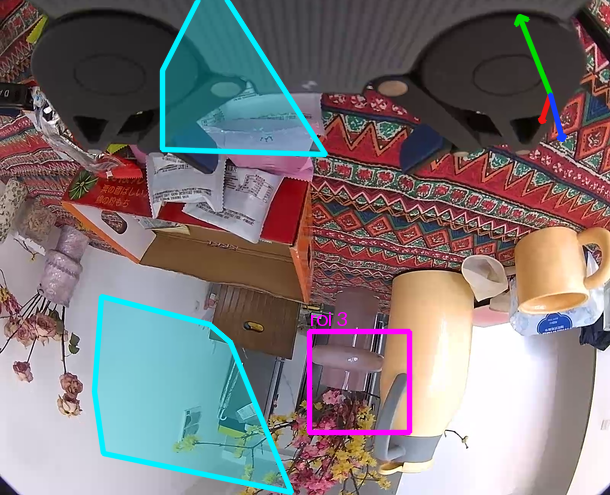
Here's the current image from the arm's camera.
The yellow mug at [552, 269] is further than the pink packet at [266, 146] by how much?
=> roughly 0.036 m
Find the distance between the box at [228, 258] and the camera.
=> roughly 0.462 m
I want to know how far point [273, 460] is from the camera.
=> roughly 3.299 m
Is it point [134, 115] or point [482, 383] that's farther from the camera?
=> point [482, 383]
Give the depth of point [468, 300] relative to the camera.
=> roughly 0.367 m
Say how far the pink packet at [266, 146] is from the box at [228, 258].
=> roughly 0.321 m
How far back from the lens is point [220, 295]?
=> roughly 1.265 m
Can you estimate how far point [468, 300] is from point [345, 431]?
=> roughly 0.295 m
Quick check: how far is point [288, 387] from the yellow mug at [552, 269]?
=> roughly 4.637 m
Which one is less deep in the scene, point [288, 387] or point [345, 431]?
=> point [345, 431]
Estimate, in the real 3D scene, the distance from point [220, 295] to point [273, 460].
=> roughly 3.663 m
